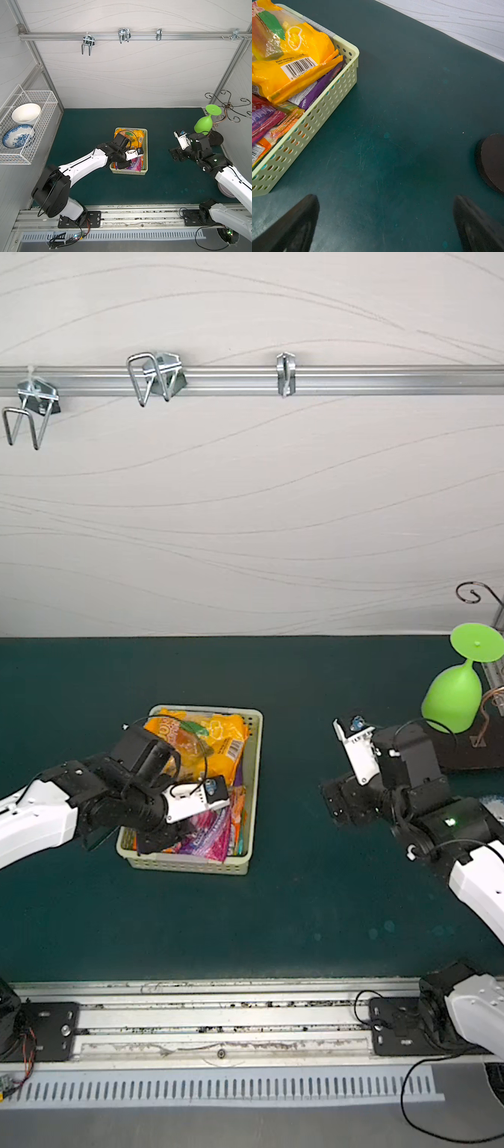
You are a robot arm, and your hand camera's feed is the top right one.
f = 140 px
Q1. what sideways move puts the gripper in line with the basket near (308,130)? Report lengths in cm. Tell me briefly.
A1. 13.6 centimetres to the left or so.

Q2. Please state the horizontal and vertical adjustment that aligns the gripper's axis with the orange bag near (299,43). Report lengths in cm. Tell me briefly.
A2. Just 13.2 centimetres to the left and 9.3 centimetres up.

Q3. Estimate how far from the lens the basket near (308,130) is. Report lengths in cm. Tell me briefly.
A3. About 25.3 centimetres from the camera.

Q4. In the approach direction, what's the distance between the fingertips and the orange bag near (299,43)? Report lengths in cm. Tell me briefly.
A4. 18.3 centimetres ahead.

